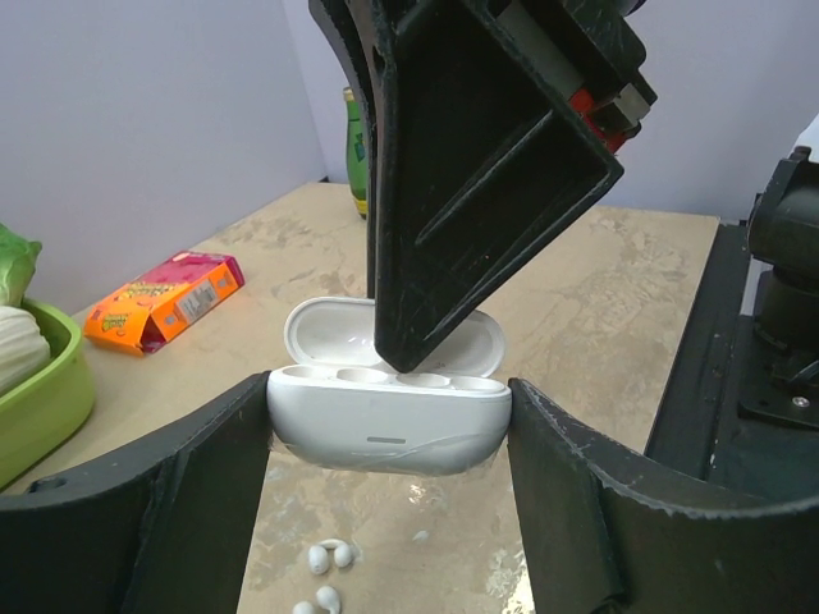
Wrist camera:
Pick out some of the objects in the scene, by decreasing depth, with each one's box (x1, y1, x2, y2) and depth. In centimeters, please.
- green vegetable: [0, 224, 42, 307]; 50.6 cm
- green bowl: [0, 299, 95, 489]; 41.7 cm

